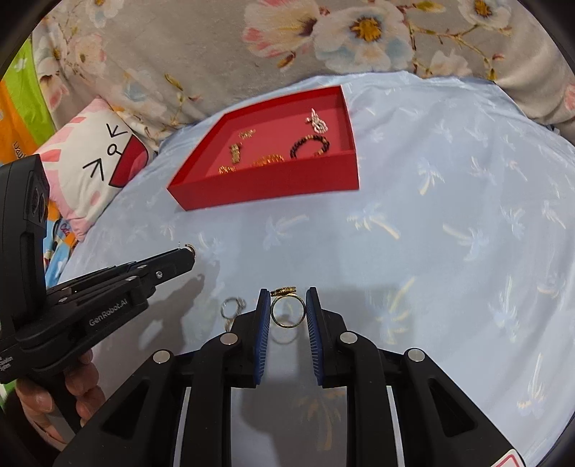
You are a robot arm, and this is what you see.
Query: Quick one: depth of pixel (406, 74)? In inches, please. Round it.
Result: About 14 in.
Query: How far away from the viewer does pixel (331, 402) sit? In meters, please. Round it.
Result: About 0.12 m.
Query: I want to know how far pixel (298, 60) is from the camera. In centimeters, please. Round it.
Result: About 38 cm.
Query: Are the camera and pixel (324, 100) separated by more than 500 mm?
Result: No.
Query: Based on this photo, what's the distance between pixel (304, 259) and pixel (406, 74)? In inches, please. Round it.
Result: About 20 in.
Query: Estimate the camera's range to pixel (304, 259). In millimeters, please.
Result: About 194 mm.
